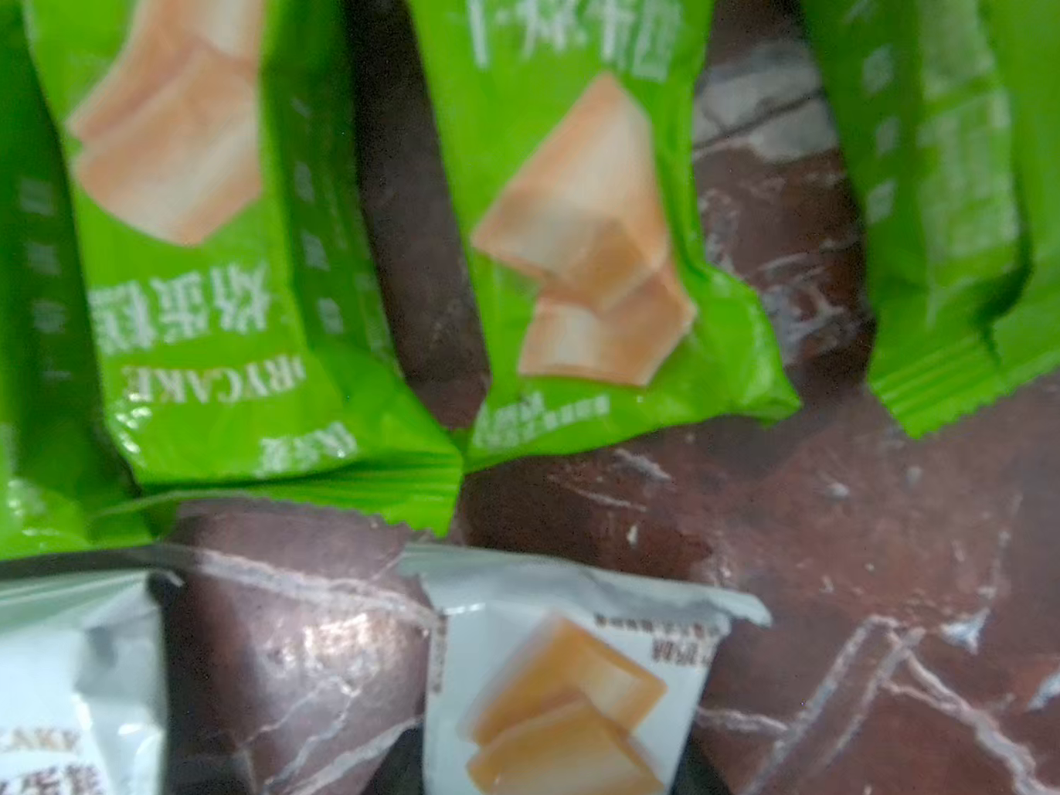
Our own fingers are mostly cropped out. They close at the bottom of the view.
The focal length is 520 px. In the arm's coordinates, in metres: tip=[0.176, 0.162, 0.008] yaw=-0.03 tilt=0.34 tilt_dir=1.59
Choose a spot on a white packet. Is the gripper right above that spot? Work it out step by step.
White packet: at (571, 654)
Where the gripper would land: (543, 753)
Error right in the image ≈ 0.003 m
Error up in the image ≈ 0.026 m
Image right, in the arm's axes = (cos(yaw), sin(yaw)) = (cos(-0.03), sin(-0.03)) = (1.000, -0.030)
Image up, in the arm's axes = (-sin(yaw), cos(yaw)) = (0.030, 1.000)
Move = error right * image right + error up * image up = 0.003 * (1.000, -0.030) + 0.026 * (0.030, 1.000) = (0.004, 0.026) m
Target = tip + move = (0.176, 0.162) + (0.004, 0.026) = (0.180, 0.188) m
Length of the move = sqrt(0.004^2 + 0.026^2) = 0.026 m
Lined up (within 0.02 m)? 0.026 >= 0.02, so no
